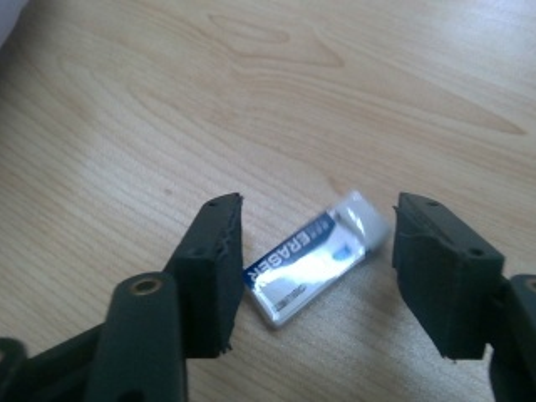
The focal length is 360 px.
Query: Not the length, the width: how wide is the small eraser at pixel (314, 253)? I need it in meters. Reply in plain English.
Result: The width across the small eraser at pixel (314, 253) works out to 0.017 m.
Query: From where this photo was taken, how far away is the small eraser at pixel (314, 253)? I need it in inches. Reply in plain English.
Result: Along the camera's viewing axis, the small eraser at pixel (314, 253) is 4.0 in out.
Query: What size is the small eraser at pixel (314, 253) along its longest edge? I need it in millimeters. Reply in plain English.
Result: Measured end to end, the small eraser at pixel (314, 253) is approximately 44 mm.
